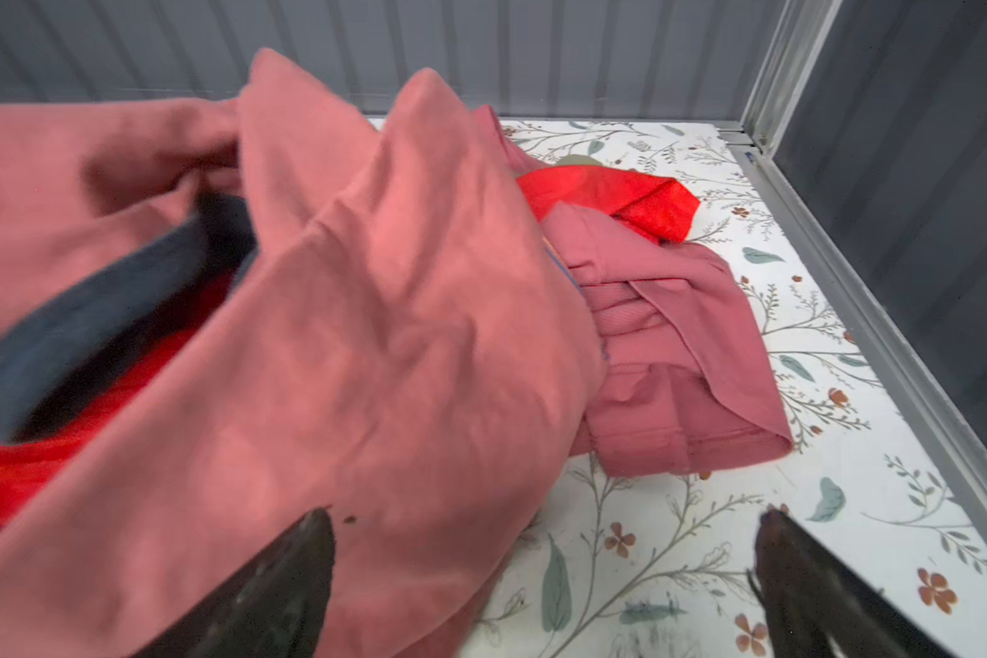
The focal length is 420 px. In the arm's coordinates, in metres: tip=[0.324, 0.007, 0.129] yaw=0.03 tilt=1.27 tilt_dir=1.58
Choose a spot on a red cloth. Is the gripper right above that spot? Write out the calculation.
Red cloth: pixel (651, 203)
Where the gripper would land: (528, 638)
Gap right in the image ≈ 0.072 m
Gap up in the image ≈ 0.203 m
Image right, in the arm's axes = (cos(yaw), sin(yaw)) = (cos(0.03), sin(0.03)) = (1.000, 0.030)
Image up, in the arm's axes = (-sin(yaw), cos(yaw)) = (-0.030, 1.000)
Move = gap right · image right + gap up · image up = 0.072 · (1.000, 0.030) + 0.203 · (-0.030, 1.000) = (0.066, 0.205) m
New position = tip + move = (0.324, 0.007) + (0.066, 0.205) = (0.390, 0.212) m
Distance to move = √(0.066² + 0.205²) = 0.215 m
Lined up (within 0.02 m)? 0.215 ≥ 0.02, so no
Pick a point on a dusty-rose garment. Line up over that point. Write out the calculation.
Dusty-rose garment: pixel (386, 382)
Where the gripper would land: (528, 638)
Gap right in the image ≈ -0.048 m
Gap up in the image ≈ 0.043 m
Image right, in the arm's axes = (cos(yaw), sin(yaw)) = (cos(0.03), sin(0.03)) = (1.000, 0.030)
Image up, in the arm's axes = (-sin(yaw), cos(yaw)) = (-0.030, 1.000)
Move = gap right · image right + gap up · image up = -0.048 · (1.000, 0.030) + 0.043 · (-0.030, 1.000) = (-0.049, 0.042) m
New position = tip + move = (0.324, 0.007) + (-0.049, 0.042) = (0.275, 0.049) m
Distance to move = √((-0.049)² + 0.042²) = 0.065 m
Lined up to begin with (within 0.02 m)? 0.065 ≥ 0.02, so no
